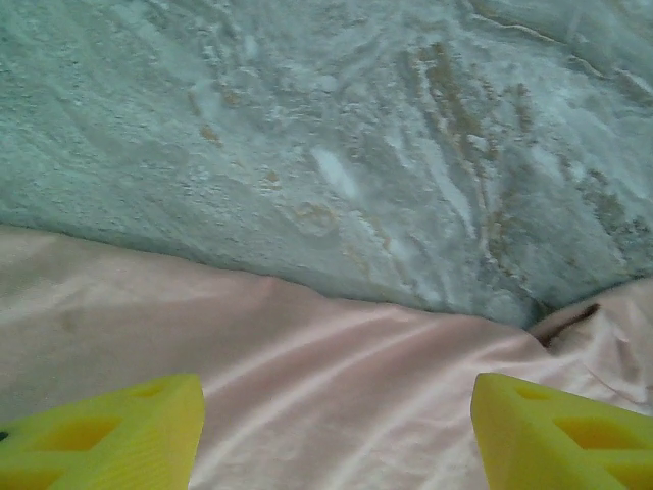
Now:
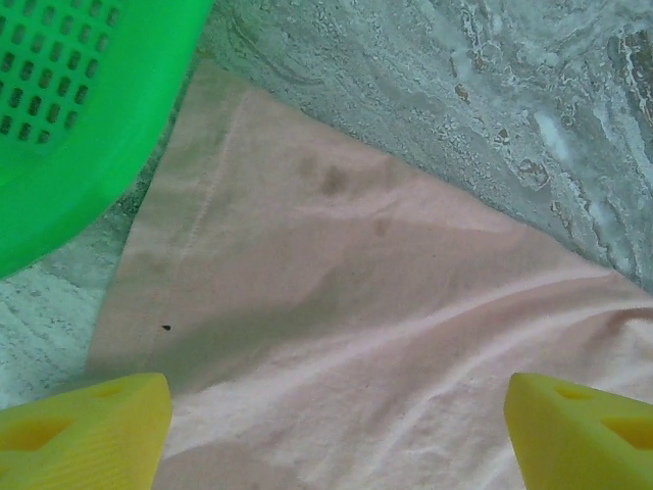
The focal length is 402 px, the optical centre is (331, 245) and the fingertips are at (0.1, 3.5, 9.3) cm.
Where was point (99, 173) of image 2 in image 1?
out of view
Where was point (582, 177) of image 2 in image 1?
[376, 213]
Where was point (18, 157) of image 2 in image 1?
out of view
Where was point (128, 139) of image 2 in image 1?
out of view
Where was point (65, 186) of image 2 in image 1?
out of view
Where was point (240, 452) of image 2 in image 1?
out of view
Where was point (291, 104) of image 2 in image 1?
out of view
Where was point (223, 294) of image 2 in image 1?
out of view
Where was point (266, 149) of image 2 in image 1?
out of view
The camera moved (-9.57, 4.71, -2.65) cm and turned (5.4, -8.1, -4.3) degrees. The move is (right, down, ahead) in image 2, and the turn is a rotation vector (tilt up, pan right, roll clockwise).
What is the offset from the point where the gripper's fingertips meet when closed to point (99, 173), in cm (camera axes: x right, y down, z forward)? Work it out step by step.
In image 1: out of view, so can't triangulate
Estimated depth: about 9.3 cm
Right of the camera = (x - centre x) * depth / focal length = (99 - 331) * 9.3 / 402 = -5.4 cm
Down from the camera = (y - centre y) * depth / focal length = (173 - 245) * 9.3 / 402 = -1.7 cm
Offset = (right, down, depth) - fingertips = (-5.4, -1.7, 9.3) - (0.1, 3.5, 9.3) = (-5.5, -5.2, 0.0) cm
Between the fingers? no
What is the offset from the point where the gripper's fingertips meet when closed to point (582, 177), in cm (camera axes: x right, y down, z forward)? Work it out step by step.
In image 1: (376, 213)
Lens distortion: small
Without the rotation = (376, 213) rotated by (-5.4, 8.1, 4.3) degrees = (436, 256)
Disparity in x = 436 - 582 = -146 px
Pixels from centre = 436 - 331 = 105 px
Depth = (focal length * move right - pixels from centre * move ahead) / disparity = (402 * (-9.57) - 105 * (-2.65)) / (-146) = (-3847.14 - (-278.25)) / (-146) = -3568.89 / (-146) = 24.4 cm
Right of the camera: about 15.4 cm
Down from the camera: about -4.2 cm
Offset = (right, down, depth) - fingertips = (15.4, -4.2, 24.4) - (0.1, 3.5, 9.3) = (15.3, -7.7, 15.1) cm
Between the fingers? no
